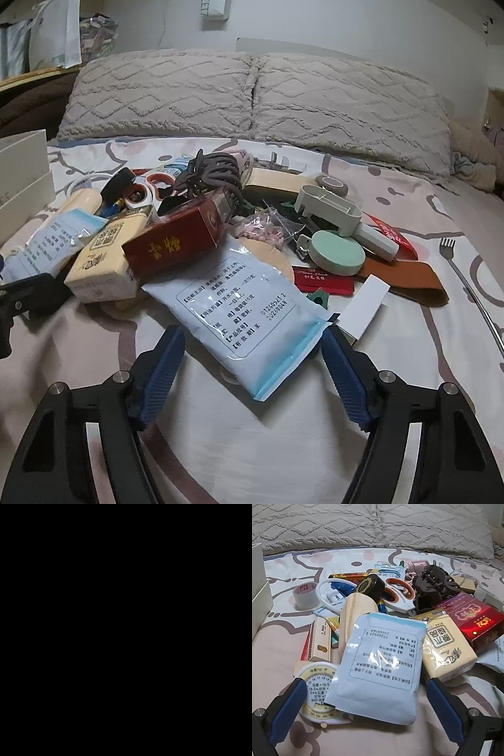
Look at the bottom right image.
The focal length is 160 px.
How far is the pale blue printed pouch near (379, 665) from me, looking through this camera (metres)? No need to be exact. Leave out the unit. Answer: 0.11
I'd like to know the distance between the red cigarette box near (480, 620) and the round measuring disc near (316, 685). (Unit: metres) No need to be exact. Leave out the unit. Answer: 0.17
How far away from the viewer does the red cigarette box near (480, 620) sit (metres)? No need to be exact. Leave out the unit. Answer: 0.14
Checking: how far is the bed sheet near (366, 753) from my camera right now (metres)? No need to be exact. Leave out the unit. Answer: 0.09
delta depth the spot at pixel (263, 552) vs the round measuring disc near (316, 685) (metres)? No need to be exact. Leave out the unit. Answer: 0.32
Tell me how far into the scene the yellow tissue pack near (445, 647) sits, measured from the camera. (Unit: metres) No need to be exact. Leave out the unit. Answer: 0.13
